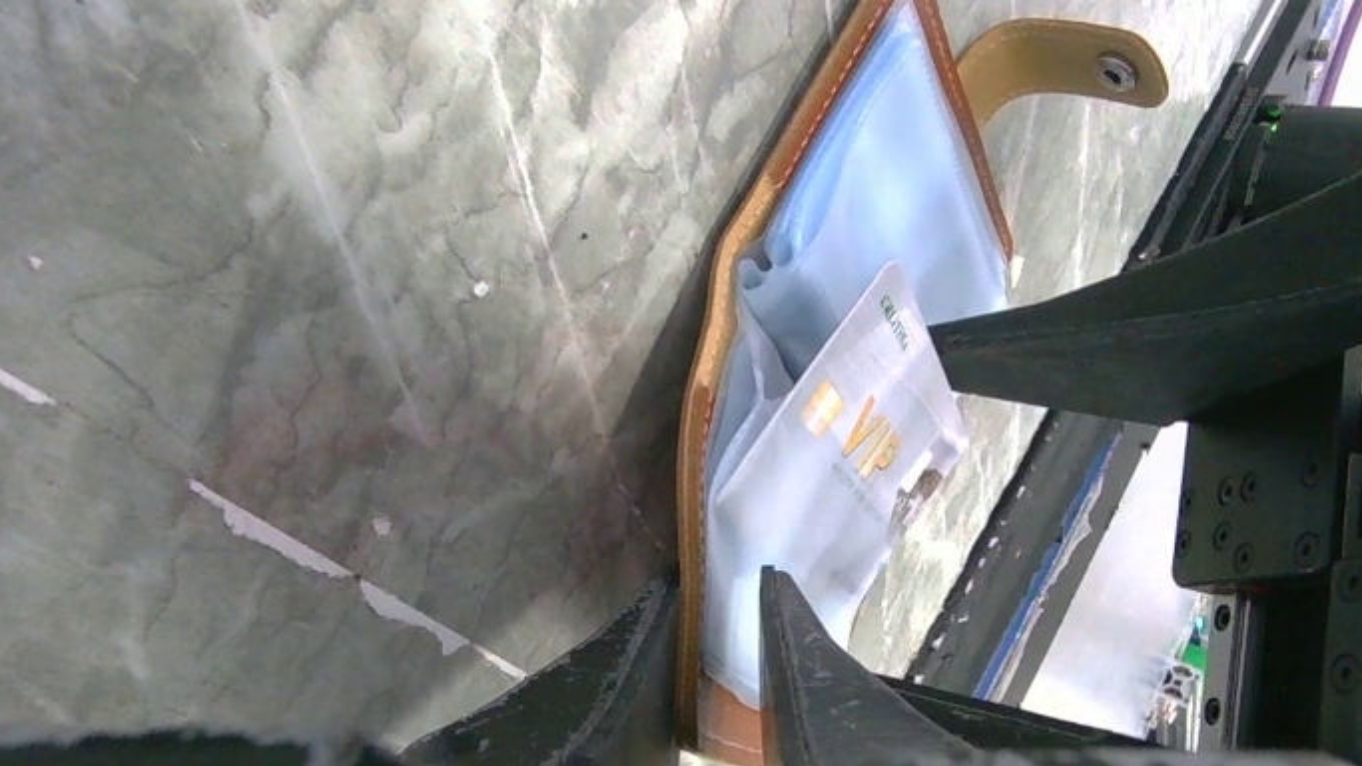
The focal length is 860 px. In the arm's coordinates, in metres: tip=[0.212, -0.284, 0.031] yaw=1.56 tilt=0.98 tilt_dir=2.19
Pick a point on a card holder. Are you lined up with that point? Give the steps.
Card holder: pixel (870, 210)
Spot straight below the gripper: (705, 577)
Error right in the image ≈ 0.058 m
Error up in the image ≈ 0.059 m
Image right, in the arm's axes = (cos(yaw), sin(yaw)) = (cos(1.56), sin(1.56)) = (0.011, 1.000)
Image up, in the arm's axes = (-sin(yaw), cos(yaw)) = (-1.000, 0.011)
Move = error right × image right + error up × image up = 0.058 × (0.011, 1.000) + 0.059 × (-1.000, 0.011) = (-0.058, 0.059) m
New position = tip + move = (0.212, -0.284) + (-0.058, 0.059) = (0.154, -0.225) m
Length of the move = √((-0.058)² + 0.059²) = 0.083 m
Lined up (within 0.02 m)? 0.083 ≥ 0.02, so no
